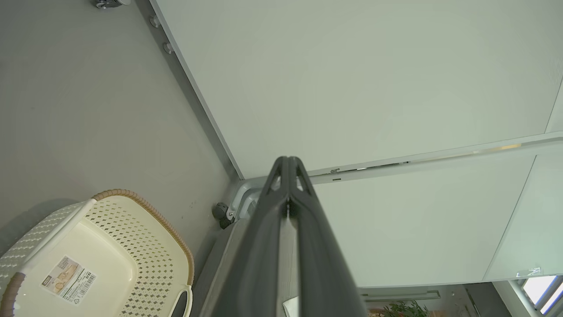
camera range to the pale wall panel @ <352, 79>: 71.8 cm
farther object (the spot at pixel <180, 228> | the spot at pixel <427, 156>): The spot at pixel <427, 156>
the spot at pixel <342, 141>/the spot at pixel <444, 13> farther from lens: The spot at pixel <342, 141>
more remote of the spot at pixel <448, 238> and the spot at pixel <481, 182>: The spot at pixel <448, 238>
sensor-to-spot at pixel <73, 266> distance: 40.6 cm
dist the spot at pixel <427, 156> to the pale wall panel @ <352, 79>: 46.0 cm
